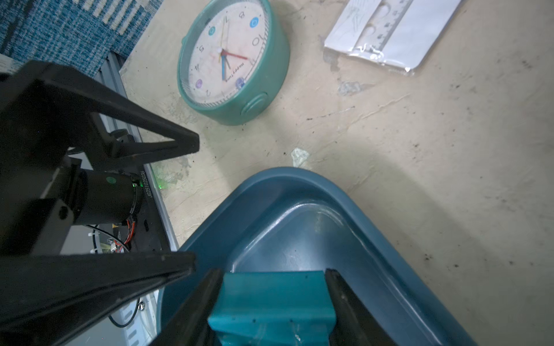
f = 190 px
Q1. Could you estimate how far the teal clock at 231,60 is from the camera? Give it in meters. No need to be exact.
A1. About 0.19 meters from the camera.

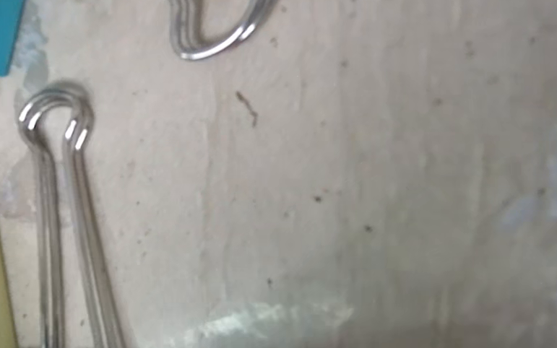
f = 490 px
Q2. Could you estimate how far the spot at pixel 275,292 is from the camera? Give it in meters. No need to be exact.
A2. About 0.10 meters from the camera.

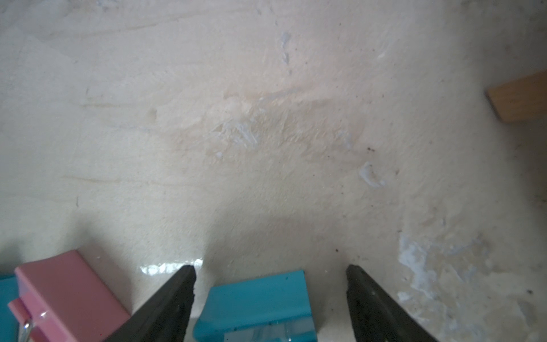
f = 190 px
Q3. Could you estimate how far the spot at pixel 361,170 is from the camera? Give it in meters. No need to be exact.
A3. About 0.10 meters from the camera.

